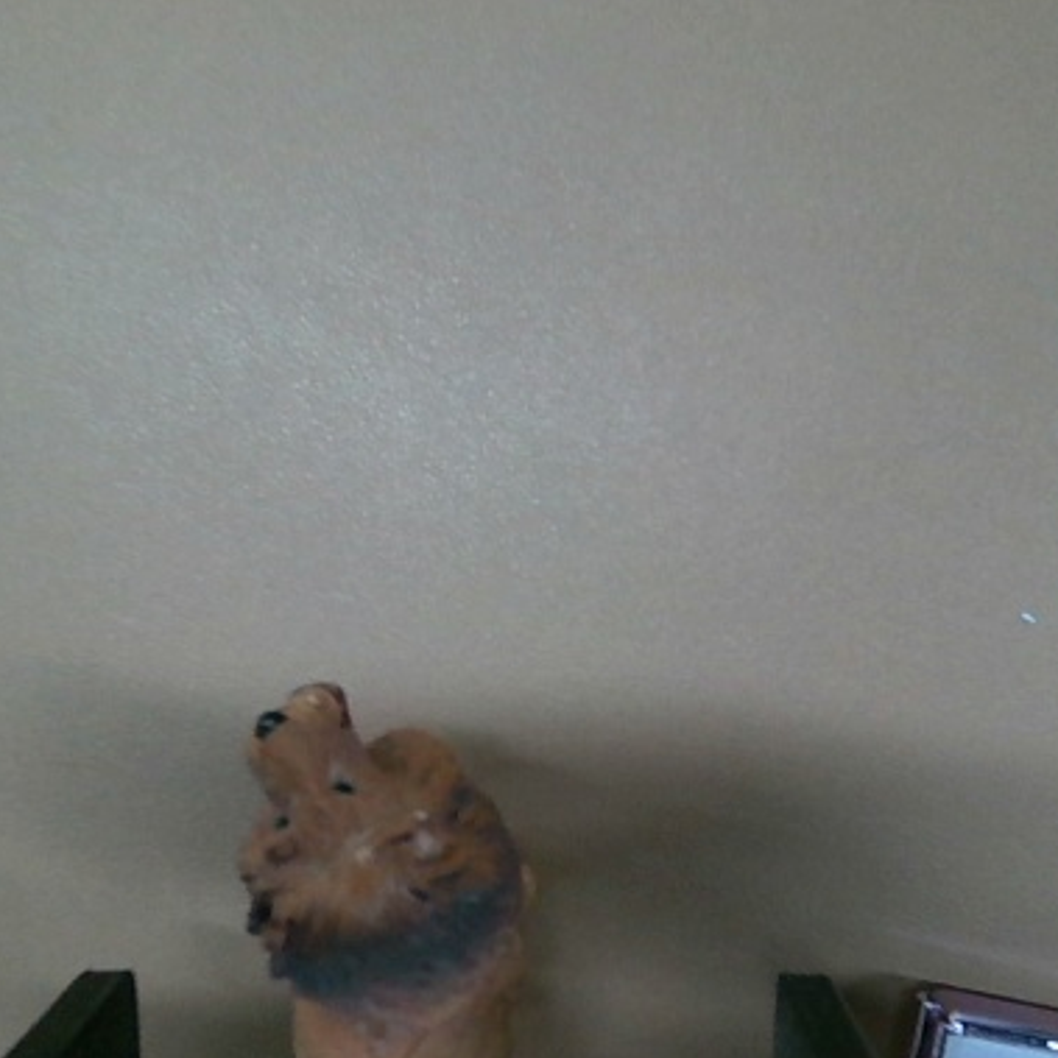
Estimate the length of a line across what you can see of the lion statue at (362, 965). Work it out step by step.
Physical size ≈ 3.4 cm
Endpoints: (269, 965), (523, 965)
Apparent size = 523 - 269 = 254 px
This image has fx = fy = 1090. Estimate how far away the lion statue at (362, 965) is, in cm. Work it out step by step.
Depth = focal length × physical size / apparent size = 1090 × 3.4 / 254 = 14.6 cm
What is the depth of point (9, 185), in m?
0.190
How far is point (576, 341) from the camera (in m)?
0.189
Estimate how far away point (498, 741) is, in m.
0.191
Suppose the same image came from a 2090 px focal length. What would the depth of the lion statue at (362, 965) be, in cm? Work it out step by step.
Depth = focal length × physical size / apparent size = 2090 × 3.4 / 254 = 28.0 cm
